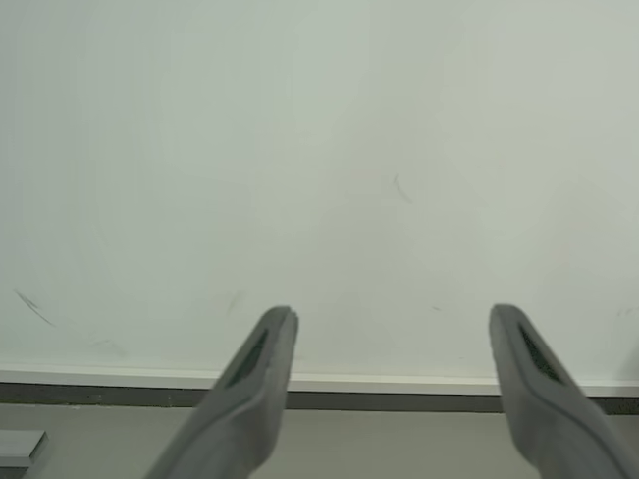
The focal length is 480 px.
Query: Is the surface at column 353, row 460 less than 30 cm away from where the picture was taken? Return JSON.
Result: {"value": false}
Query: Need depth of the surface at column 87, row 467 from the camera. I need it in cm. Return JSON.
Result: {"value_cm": 65.8}
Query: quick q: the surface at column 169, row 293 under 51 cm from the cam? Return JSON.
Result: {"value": false}
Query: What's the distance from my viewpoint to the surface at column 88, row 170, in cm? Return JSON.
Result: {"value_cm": 60.4}
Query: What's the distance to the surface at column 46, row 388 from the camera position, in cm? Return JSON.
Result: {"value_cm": 74.6}
